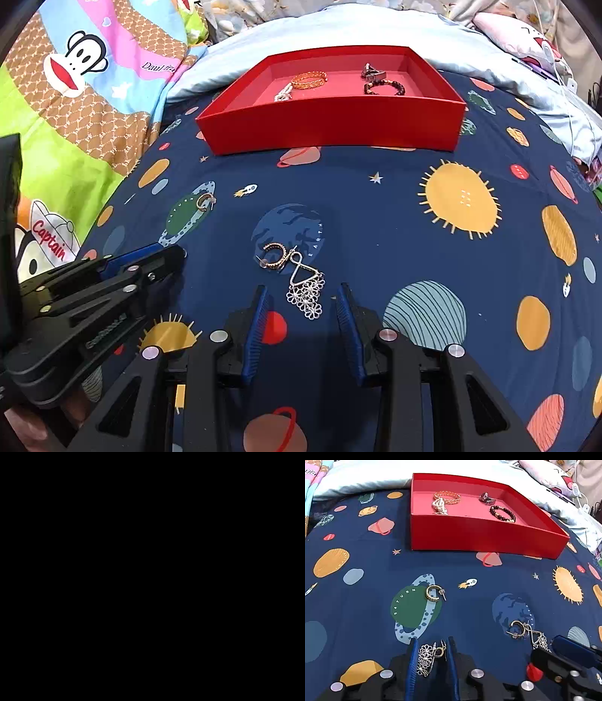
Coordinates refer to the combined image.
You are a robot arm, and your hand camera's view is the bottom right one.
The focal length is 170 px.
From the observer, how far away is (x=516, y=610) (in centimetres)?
16.7

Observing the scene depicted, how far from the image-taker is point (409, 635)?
0.421 feet

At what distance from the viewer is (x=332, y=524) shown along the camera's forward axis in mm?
229

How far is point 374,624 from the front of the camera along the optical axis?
128 millimetres

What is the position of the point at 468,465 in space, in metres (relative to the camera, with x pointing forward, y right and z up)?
(0.564, 0.080, 0.474)

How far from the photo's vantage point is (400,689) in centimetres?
5.9

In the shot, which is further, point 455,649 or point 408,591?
point 408,591

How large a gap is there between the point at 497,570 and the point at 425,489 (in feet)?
0.899

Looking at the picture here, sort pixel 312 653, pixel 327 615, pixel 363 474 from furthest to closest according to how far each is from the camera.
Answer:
pixel 363 474
pixel 327 615
pixel 312 653

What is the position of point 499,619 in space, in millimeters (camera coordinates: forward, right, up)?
(156, 46, -37)

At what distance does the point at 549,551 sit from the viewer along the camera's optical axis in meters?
0.234

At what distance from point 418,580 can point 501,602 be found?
9.0 cm

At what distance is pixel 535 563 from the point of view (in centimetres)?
22.8

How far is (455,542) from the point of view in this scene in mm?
197

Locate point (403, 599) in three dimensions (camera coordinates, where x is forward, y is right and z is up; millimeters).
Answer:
(150, -47, -18)

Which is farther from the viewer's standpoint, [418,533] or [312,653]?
[418,533]

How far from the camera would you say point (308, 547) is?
0.182 metres

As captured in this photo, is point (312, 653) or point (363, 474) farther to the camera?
point (363, 474)

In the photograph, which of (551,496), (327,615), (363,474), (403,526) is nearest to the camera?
(327,615)

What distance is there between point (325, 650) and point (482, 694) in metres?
0.128

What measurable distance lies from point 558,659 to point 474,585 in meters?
0.111

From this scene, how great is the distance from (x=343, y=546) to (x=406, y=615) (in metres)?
0.145

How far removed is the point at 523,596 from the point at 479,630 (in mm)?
75
